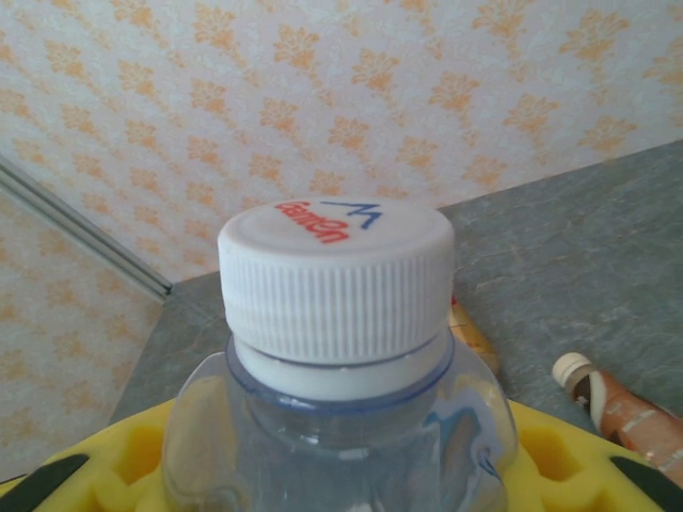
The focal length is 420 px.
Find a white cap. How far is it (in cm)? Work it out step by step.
Position in the image: (570, 362)
Edge pixels: (554, 378), (582, 354)
Apparent size = √((582 - 554)² + (378 - 354)²) = 37 px
Physical size ≈ 3.2 cm
Distance from the camera = focal length × physical size / apparent size = 420 × 3.2 / 37 = 36.3 cm
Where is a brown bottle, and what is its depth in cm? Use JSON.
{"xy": [626, 418], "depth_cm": 29.8}
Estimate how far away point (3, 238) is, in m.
0.688
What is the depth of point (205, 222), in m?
0.736
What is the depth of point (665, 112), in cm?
45.8
